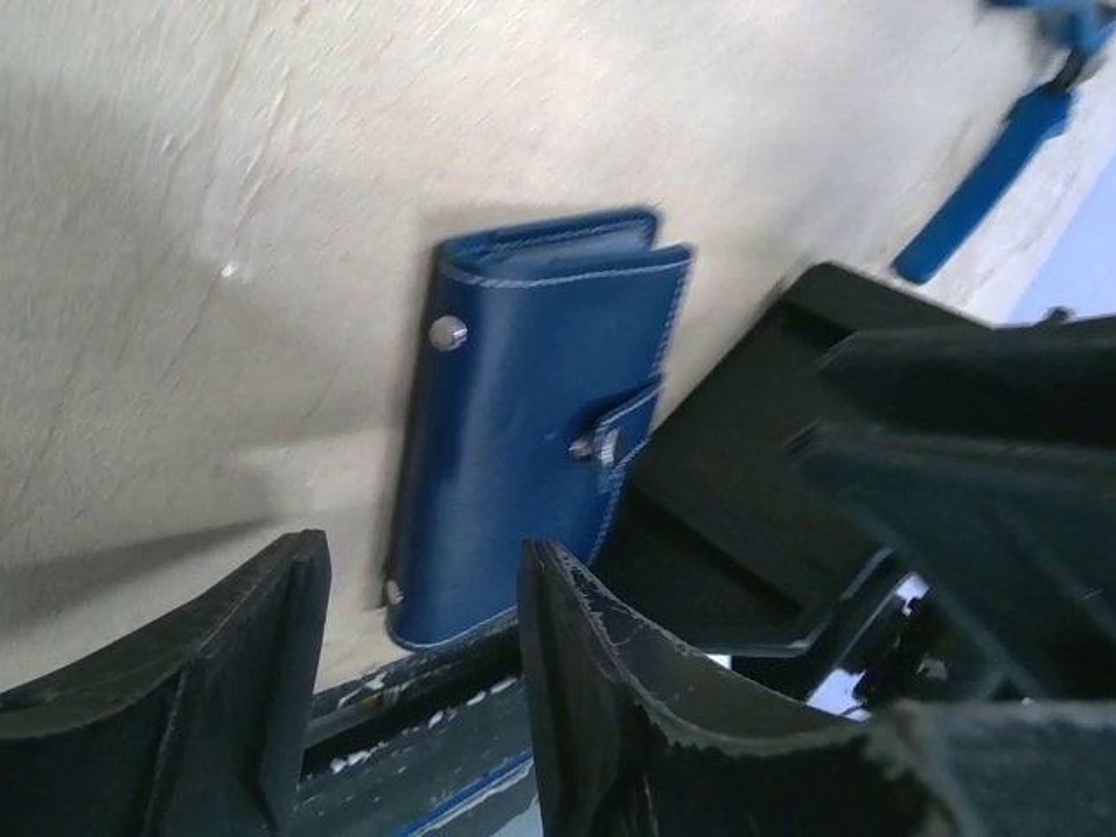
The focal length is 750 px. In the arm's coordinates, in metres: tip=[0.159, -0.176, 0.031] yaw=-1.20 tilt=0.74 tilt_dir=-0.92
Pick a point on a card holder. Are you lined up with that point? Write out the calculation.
Card holder: pixel (555, 295)
Going straight down, the gripper lands at: (343, 475)
Gap right in the picture ~ 0.047 m
Gap up in the picture ~ 0.034 m
Picture right, in the arm's axes = (cos(yaw), sin(yaw)) = (cos(-1.20), sin(-1.20)) = (0.362, -0.932)
Picture up, in the arm's axes = (-sin(yaw), cos(yaw)) = (0.932, 0.362)
Move = gap right * picture right + gap up * picture up = 0.047 * (0.362, -0.932) + 0.034 * (0.932, 0.362) = (0.049, -0.031) m
Target = tip + move = (0.159, -0.176) + (0.049, -0.031) = (0.208, -0.207) m
Length of the move = sqrt(0.049**2 + (-0.031)**2) = 0.058 m
Lined up (within 0.02 m)? 0.058 >= 0.02, so no
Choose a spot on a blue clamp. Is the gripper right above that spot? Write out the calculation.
Blue clamp: pixel (991, 175)
Going straight down, the gripper lands at: (343, 475)
Gap right in the picture ~ 0.349 m
Gap up in the picture ~ -0.005 m, after correcting for the viewing angle (in raw pixels, the point is above the landing spot)
Picture right, in the arm's axes = (cos(yaw), sin(yaw)) = (cos(-1.20), sin(-1.20)) = (0.362, -0.932)
Picture up, in the arm's axes = (-sin(yaw), cos(yaw)) = (0.932, 0.362)
Move = gap right * picture right + gap up * picture up = 0.349 * (0.362, -0.932) + (-0.005) * (0.932, 0.362) = (0.122, -0.327) m
Target = tip + move = (0.159, -0.176) + (0.122, -0.327) = (0.281, -0.503) m
Length of the move = sqrt(0.122**2 + (-0.327)**2) = 0.349 m
Lined up (within 0.02 m)? 0.349 >= 0.02, so no
